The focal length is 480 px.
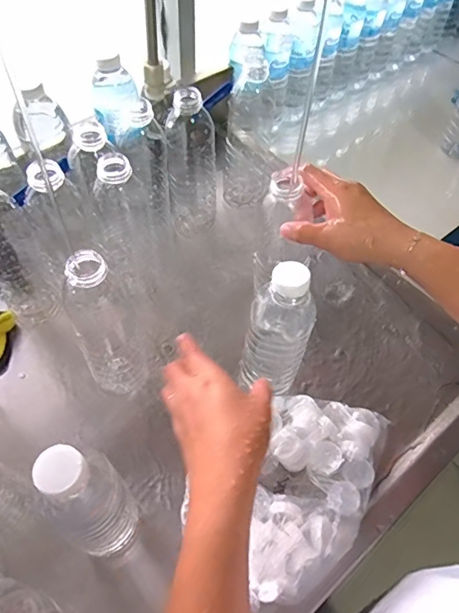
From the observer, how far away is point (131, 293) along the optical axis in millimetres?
606

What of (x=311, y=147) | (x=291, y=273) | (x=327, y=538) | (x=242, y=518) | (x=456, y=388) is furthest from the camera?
(x=311, y=147)

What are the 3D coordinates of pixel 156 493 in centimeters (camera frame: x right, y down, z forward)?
(-7.5, 19.2, 49.3)

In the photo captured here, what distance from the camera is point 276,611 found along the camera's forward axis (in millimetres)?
430

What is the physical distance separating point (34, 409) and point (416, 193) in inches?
31.01

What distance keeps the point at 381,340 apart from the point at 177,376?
12.05 inches

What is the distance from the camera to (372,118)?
43.37 inches

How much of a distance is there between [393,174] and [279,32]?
0.359 m

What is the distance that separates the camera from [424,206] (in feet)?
3.047

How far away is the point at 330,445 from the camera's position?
0.502 metres

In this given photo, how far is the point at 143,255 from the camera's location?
2.127ft

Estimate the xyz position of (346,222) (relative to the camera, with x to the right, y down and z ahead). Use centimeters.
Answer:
(10.6, -7.6, 43.1)

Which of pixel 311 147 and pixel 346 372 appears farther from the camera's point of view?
pixel 311 147

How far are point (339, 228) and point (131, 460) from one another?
0.317 m

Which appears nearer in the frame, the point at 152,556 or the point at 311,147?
the point at 152,556

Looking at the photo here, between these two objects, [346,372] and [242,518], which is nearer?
[242,518]

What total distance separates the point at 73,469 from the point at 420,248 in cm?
32.1

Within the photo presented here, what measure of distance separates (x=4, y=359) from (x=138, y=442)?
193mm

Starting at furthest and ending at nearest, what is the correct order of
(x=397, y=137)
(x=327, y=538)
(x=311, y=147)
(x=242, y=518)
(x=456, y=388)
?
(x=311, y=147)
(x=397, y=137)
(x=456, y=388)
(x=327, y=538)
(x=242, y=518)

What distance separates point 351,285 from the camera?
0.640m

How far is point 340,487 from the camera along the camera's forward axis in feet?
1.546

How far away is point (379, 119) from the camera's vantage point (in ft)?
3.642

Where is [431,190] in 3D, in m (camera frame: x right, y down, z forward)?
(0.386, -0.221, 0.913)
